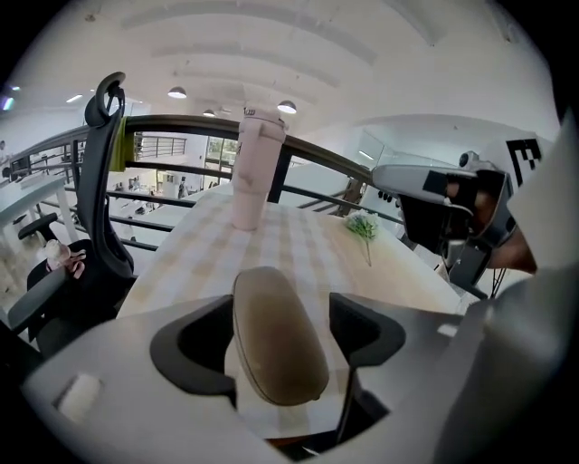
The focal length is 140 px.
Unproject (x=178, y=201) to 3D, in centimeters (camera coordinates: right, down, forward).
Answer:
(-55.0, -14.1, 59.2)

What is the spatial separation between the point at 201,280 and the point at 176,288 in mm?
38

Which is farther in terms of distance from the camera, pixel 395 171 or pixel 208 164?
pixel 208 164

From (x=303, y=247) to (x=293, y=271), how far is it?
0.09 metres

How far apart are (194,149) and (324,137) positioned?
6746 millimetres

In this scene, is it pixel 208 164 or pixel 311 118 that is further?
pixel 208 164

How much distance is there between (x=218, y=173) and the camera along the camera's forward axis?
58.3 cm

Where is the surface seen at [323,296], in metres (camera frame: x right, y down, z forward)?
(0.066, 0.118, 0.217)

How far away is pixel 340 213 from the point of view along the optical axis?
2576 mm

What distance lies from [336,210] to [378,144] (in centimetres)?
261.5

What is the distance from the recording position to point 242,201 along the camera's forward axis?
28.7 centimetres

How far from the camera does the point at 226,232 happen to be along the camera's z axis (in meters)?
0.30

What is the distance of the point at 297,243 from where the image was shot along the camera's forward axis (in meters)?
0.34

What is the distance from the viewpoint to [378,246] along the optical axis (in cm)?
47.9

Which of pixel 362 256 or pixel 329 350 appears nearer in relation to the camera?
pixel 329 350

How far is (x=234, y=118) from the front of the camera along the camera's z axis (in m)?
4.85

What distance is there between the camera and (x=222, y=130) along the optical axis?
18.22 inches
